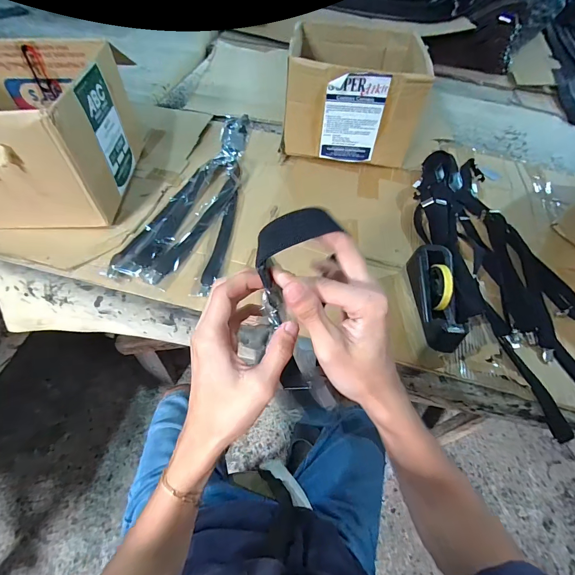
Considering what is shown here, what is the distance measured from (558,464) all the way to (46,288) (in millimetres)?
1792

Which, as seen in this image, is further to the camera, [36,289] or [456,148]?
[456,148]

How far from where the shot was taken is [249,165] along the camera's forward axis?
0.90 meters

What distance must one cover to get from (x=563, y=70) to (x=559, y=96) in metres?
0.14

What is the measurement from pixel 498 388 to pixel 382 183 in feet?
1.81

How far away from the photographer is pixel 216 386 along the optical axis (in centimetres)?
23.5

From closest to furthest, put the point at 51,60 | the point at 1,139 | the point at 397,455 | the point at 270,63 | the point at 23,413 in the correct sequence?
the point at 397,455, the point at 1,139, the point at 51,60, the point at 23,413, the point at 270,63

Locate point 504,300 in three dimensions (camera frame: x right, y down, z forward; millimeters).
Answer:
(443, 26, 666)

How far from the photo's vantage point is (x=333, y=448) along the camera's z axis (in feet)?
2.04

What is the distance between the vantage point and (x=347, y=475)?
571 millimetres

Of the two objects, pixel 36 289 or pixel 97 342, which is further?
pixel 97 342

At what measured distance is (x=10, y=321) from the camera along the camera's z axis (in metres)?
0.69

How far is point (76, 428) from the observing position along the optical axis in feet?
3.81

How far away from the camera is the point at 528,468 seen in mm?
1256

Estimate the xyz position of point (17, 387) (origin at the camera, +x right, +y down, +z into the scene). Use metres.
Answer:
(-1.037, 0.384, 1.252)

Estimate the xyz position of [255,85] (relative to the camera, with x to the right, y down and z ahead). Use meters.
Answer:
(-0.123, -0.771, 1.240)

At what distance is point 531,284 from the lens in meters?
0.69

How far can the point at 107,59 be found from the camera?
0.72m

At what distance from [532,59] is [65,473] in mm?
2490

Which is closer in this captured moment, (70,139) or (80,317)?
(70,139)

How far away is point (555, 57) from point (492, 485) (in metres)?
1.74

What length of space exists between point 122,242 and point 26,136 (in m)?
0.23

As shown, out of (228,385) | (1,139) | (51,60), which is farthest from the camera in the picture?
(51,60)
